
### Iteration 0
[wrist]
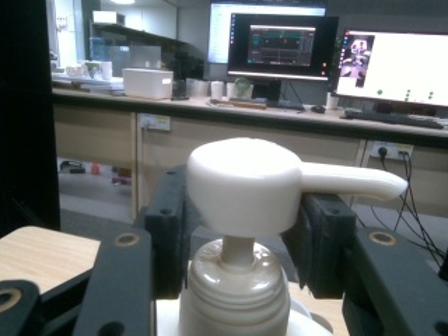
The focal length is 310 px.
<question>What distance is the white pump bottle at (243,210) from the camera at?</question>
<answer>Around 8cm.</answer>
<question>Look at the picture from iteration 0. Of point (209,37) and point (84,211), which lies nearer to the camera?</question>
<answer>Looks like point (84,211).</answer>
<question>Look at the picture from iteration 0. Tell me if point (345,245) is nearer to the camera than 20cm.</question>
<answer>yep</answer>

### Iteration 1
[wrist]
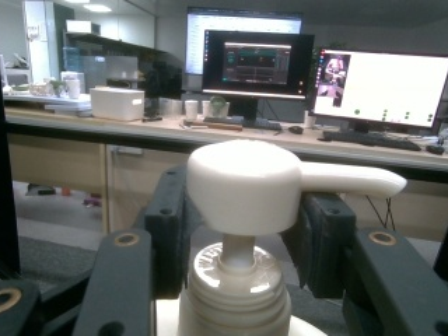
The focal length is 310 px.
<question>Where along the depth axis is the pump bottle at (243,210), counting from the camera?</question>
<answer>8cm or so.</answer>
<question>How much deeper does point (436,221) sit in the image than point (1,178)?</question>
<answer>35cm.</answer>
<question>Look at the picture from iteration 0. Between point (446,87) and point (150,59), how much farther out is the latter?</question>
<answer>Roughly 315cm.</answer>
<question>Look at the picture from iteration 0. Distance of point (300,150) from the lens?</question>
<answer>Roughly 152cm.</answer>
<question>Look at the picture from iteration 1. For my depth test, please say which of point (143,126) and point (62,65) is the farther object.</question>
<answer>Point (62,65) is more distant.</answer>
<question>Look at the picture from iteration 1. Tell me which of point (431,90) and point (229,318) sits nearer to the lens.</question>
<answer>Point (229,318) is nearer.</answer>
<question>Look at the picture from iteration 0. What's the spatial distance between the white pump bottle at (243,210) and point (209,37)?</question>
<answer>Close to 440cm.</answer>
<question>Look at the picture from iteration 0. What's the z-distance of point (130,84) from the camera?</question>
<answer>Point (130,84) sits about 163cm away.</answer>
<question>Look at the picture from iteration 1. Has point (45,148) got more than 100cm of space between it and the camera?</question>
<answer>yep</answer>
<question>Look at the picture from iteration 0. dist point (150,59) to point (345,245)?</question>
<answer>approx 506cm</answer>
